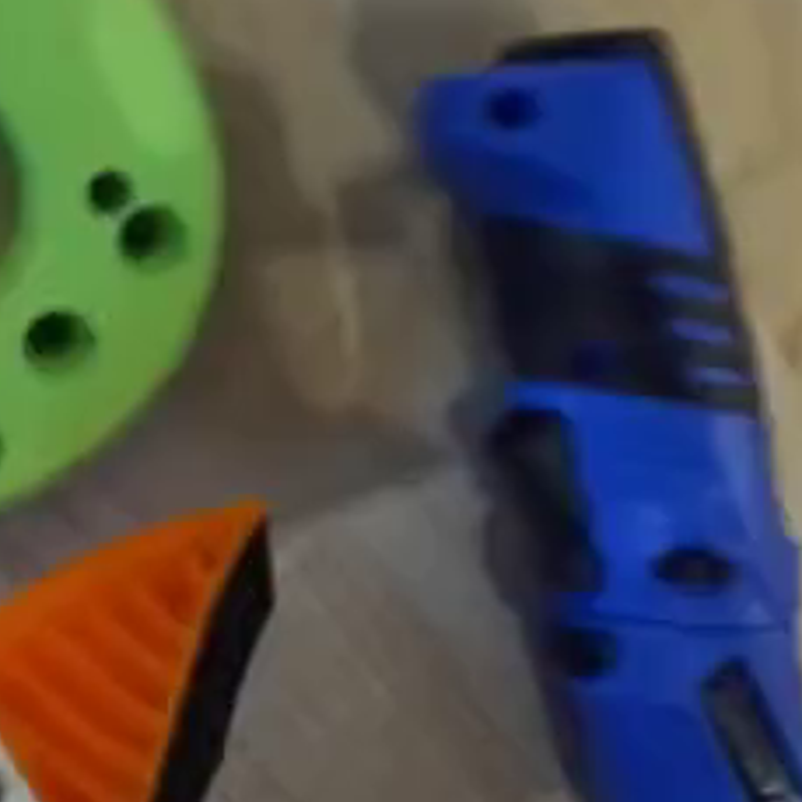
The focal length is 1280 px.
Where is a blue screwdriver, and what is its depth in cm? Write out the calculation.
Location: (625, 446)
Edges: (530, 573), (783, 518)
Size in the image = sqrt((783 - 530)^2 + (573 - 518)^2) = 259 px
Physical size ≈ 4.5 cm
Depth = focal length * physical size / size in the image = 1280 * 4.5 / 259 = 22.2 cm
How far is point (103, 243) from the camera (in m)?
0.175
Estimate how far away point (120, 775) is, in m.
0.125
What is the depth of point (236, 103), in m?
0.197
